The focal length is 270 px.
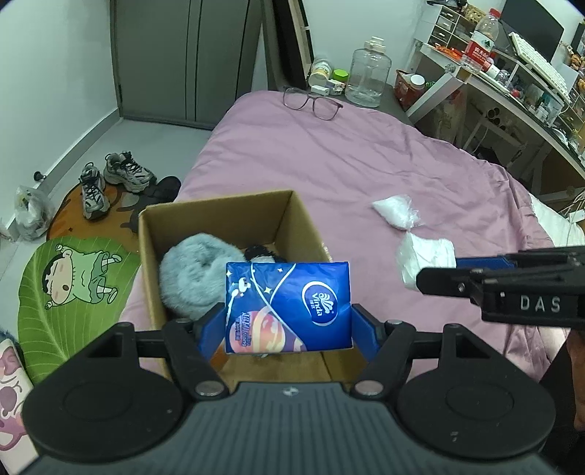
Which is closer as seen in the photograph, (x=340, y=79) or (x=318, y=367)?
(x=318, y=367)

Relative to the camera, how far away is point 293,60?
674mm

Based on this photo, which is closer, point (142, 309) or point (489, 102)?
point (142, 309)

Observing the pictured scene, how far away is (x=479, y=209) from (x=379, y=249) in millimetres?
316

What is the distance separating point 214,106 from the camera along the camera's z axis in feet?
3.892

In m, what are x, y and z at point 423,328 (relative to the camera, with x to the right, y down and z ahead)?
(0.172, 0.109, 0.309)

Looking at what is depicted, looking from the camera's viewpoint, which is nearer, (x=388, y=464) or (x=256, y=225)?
(x=388, y=464)

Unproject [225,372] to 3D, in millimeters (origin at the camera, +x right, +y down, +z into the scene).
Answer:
(-63, 127, 243)

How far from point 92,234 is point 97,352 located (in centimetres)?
97.5

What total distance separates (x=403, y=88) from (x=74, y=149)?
1.446m

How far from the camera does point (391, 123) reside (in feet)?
1.982

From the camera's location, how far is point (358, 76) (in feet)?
2.279

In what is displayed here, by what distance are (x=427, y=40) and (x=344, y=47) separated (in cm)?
35.6

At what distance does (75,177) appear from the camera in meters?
0.935

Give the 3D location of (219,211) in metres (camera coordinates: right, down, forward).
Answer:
(-0.068, -0.031, 0.260)

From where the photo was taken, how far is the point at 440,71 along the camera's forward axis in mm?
734

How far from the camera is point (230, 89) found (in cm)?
110.7

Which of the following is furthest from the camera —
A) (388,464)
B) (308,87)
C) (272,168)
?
(308,87)

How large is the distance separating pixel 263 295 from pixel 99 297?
79.6 centimetres

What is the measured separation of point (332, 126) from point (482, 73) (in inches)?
20.82

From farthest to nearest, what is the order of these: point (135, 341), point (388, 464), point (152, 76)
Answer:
point (152, 76)
point (135, 341)
point (388, 464)

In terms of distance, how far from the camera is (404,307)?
32.5 centimetres

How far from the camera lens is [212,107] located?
1192 mm
